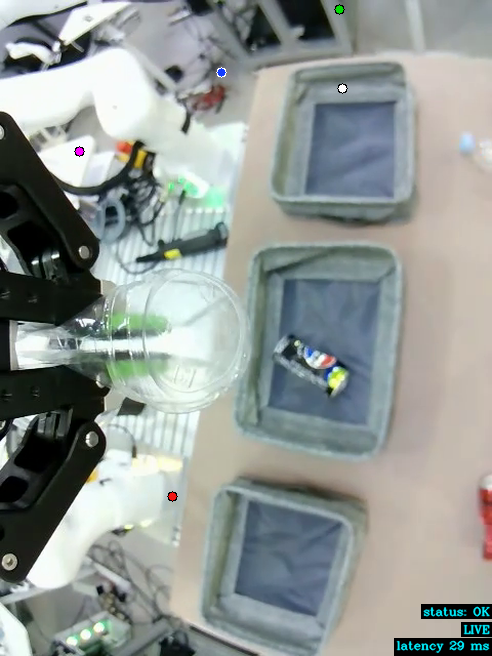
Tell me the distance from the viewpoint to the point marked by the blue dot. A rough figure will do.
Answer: 191 cm
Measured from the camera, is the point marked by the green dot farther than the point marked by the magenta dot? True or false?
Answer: true
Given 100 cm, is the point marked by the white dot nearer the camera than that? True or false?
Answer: true
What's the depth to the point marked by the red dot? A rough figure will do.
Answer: 80 cm
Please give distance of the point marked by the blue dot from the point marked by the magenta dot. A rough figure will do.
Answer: 136 cm
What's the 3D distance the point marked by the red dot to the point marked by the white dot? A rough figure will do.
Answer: 93 cm
